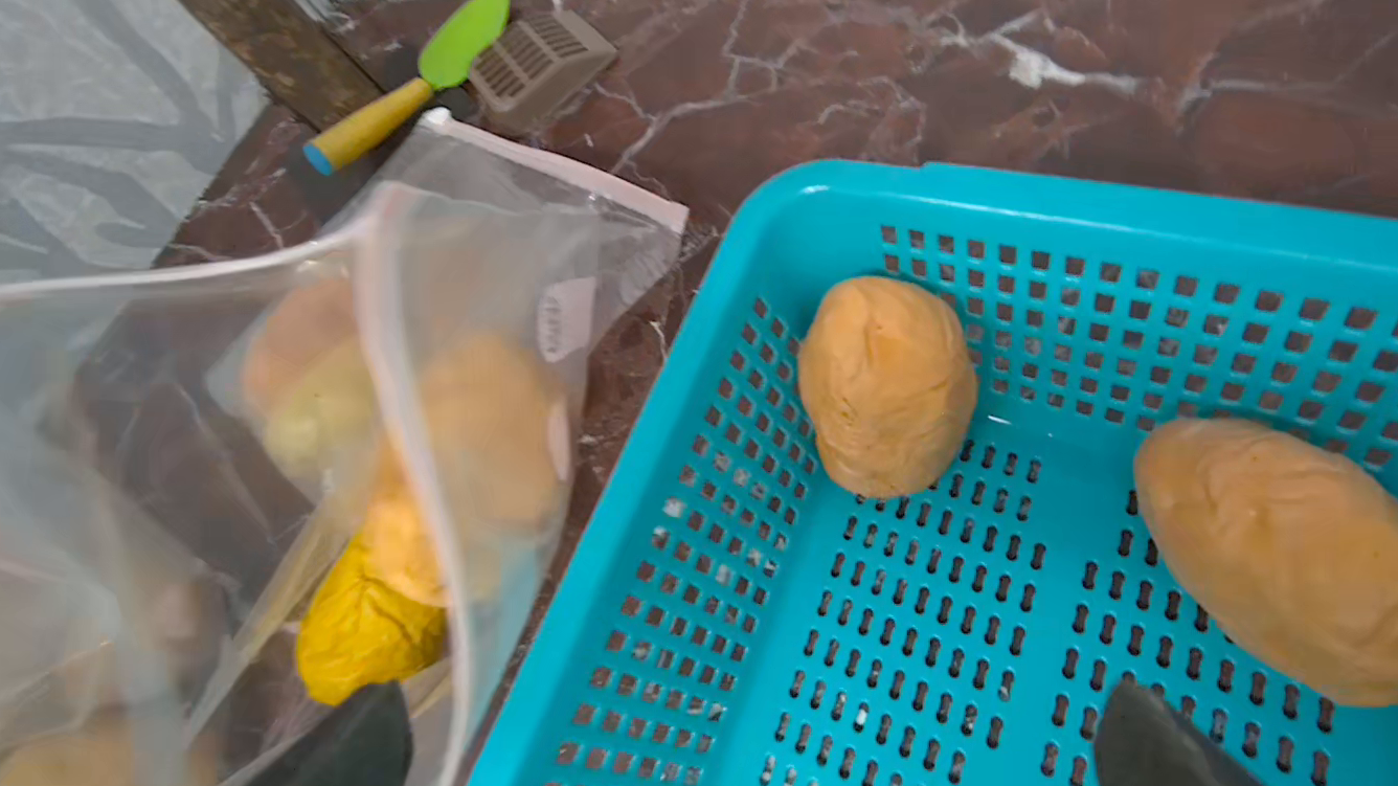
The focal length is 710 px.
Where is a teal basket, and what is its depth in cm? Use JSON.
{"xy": [793, 728], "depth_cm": 27.2}
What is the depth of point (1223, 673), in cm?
24.0
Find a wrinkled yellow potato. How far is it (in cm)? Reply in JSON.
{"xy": [1316, 566], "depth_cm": 19.4}
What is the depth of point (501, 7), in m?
0.577
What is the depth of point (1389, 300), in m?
0.187
